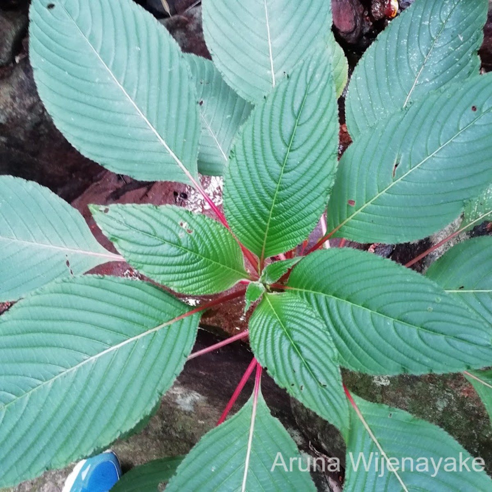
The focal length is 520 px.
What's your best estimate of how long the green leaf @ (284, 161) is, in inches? 4.4 inches
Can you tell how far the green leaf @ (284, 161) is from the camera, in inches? 10.6 inches
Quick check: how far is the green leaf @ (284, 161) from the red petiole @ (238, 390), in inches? 6.5 inches
